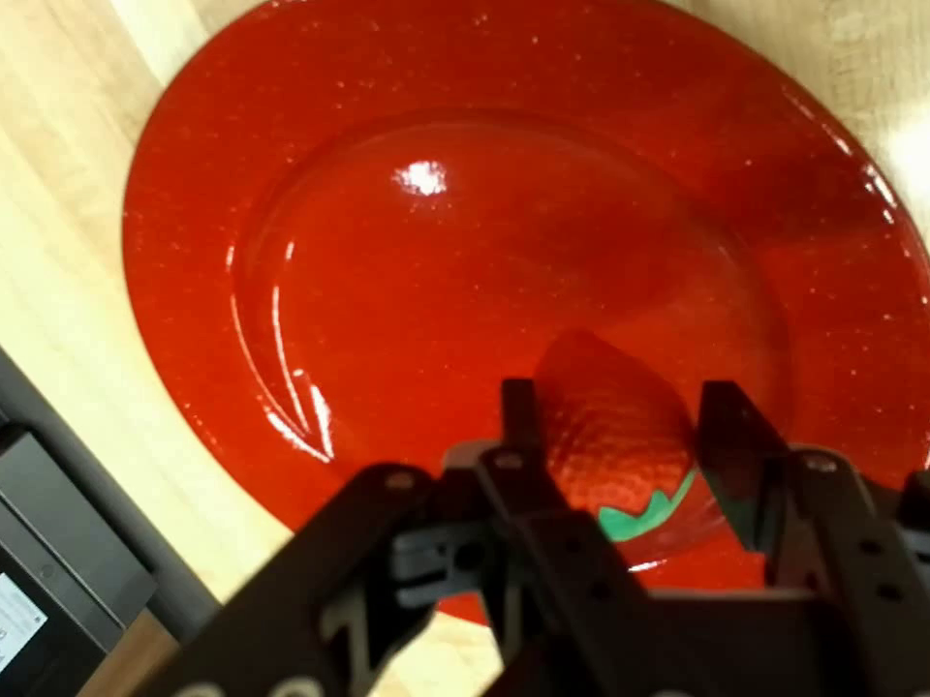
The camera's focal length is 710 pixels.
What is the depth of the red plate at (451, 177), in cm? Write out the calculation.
Physical size ~ 23.9 cm
Opposite edges: (127, 275), (909, 220)
Apparent size = sqrt((909 - 127)**2 + (275 - 220)**2) = 784 px
Distance from the camera = focal length * physical size / apparent size = 710 * 23.9 / 784 = 21.6 cm
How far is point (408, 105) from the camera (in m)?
0.192
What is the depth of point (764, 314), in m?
0.202
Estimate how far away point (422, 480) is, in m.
0.117
